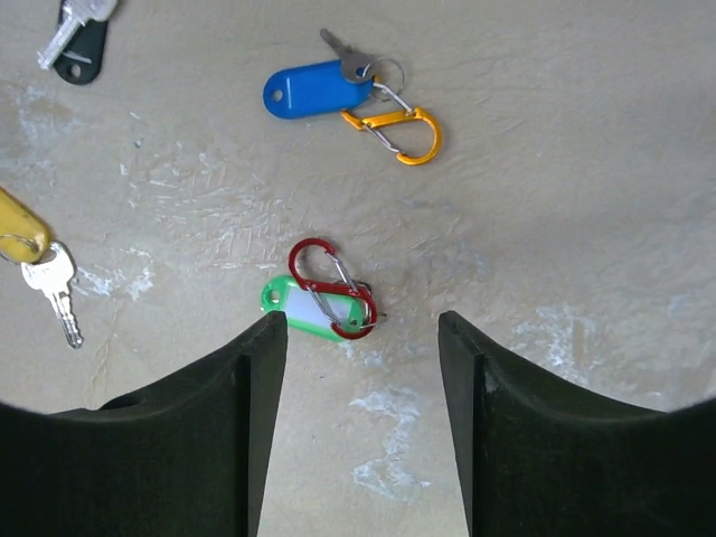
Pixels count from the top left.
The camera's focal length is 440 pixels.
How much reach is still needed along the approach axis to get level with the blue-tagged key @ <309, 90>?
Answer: 3.9 in
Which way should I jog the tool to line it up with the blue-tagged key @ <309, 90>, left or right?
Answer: left
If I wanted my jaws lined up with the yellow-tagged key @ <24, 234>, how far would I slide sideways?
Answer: 6.4 in to the left
